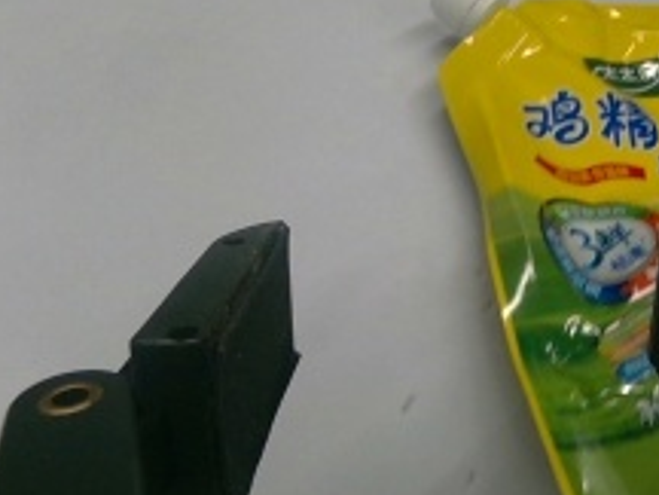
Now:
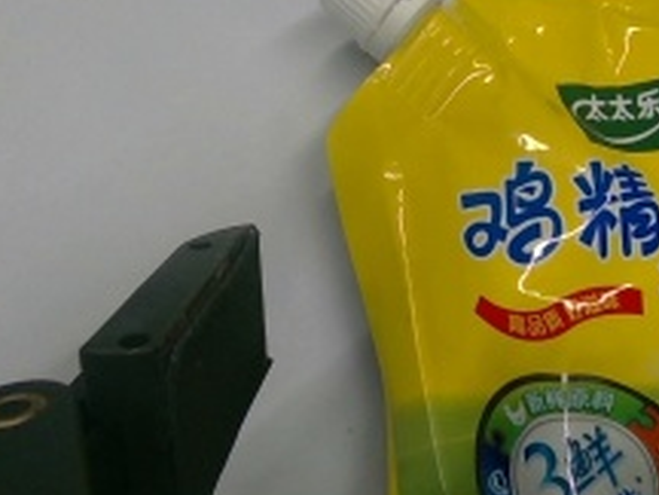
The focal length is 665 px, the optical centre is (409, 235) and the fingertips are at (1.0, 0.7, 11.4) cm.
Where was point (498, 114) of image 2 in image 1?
[545, 66]
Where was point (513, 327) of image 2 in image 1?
[559, 174]
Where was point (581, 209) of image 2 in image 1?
[601, 118]
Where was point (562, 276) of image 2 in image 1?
[590, 153]
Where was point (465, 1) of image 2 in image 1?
[520, 9]
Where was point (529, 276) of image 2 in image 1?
[568, 150]
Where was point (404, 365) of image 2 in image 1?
[492, 173]
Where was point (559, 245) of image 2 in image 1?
[587, 136]
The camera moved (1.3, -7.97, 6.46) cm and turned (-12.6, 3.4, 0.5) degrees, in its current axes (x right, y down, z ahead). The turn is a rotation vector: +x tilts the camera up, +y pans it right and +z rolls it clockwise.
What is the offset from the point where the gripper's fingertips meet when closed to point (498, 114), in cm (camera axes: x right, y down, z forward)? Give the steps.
Match in image 1: (545, 66)
Lens distortion: small
Corrected for the turn = (545, 66) rotated by (12.6, -3.4, -0.5) degrees = (512, -100)
Shift in y = -100 − 114 = -214 px
Pixels from centre = -100 − 235 = -335 px
Depth = (focal length × move down − pixels from centre × move ahead) / shift = (665 × (-7.97) − (-335) × 6.46) / (-214) = (-5300.05 − (-2164.1)) / (-214) = -3135.95 / (-214) = 14.7 cm
Right of the camera = (x − centre x) × depth / focal length = (498 − 409) × 14.7 / 665 = 2.0 cm
Down from the camera = (y − centre y) × depth / focal length = (114 − 235) × 14.7 / 665 = -2.7 cm
Offset = (right, down, depth) − fingertips = (2.0, -2.7, 14.7) − (1.0, 0.7, 11.4) = (1.0, -3.4, 3.3) cm
Would the fingertips close on that exact spot? no
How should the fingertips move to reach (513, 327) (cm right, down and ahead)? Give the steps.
Match in image 1: (559, 174)
Lens distortion: small
Corrected for the turn = (559, 174) rotated by (12.6, -3.4, -0.5) degrees = (523, 21)
Shift in y = 21 − 327 = -306 px
Pixels from centre = 21 − 235 = -214 px
Depth = (focal length × move down − pixels from centre × move ahead) / shift = (665 × (-7.97) − (-214) × 6.46) / (-306) = (-5300.05 − (-1382.44)) / (-306) = -3917.61 / (-306) = 12.8 cm
Right of the camera = (x − centre x) × depth / focal length = (513 − 409) × 12.8 / 665 = 2.0 cm
Down from the camera = (y − centre y) × depth / focal length = (327 − 235) × 12.8 / 665 = 1.8 cm
Offset = (right, down, depth) − fingertips = (2.0, 1.8, 12.8) − (1.0, 0.7, 11.4) = (1.0, 1.1, 1.4) cm
Would the fingertips close on that exact spot? maybe
